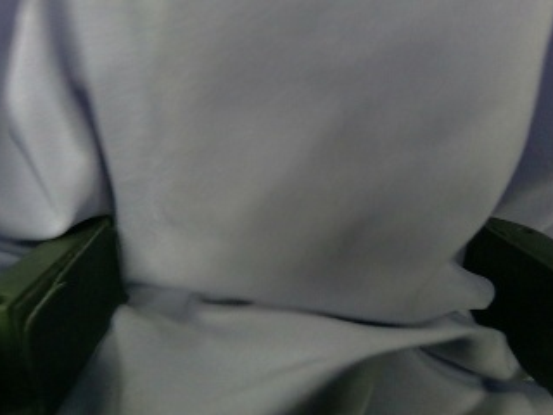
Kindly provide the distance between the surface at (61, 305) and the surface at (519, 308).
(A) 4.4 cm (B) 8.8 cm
(B)
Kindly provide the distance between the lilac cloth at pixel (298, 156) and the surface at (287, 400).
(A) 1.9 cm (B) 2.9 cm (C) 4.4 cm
(C)
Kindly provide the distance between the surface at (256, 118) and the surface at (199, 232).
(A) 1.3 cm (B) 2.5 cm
(B)
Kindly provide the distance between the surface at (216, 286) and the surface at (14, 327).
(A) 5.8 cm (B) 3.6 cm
(B)
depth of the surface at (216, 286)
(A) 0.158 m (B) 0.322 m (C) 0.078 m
(C)
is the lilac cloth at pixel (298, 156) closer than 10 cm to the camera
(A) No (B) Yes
(B)
